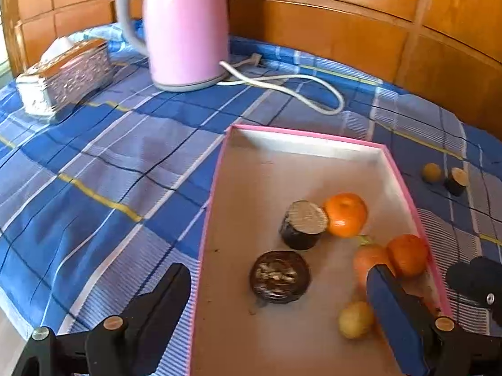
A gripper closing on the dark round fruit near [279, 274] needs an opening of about 4.4 cm.
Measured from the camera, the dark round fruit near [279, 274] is 18.9 cm away.
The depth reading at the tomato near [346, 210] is 22.9 cm.
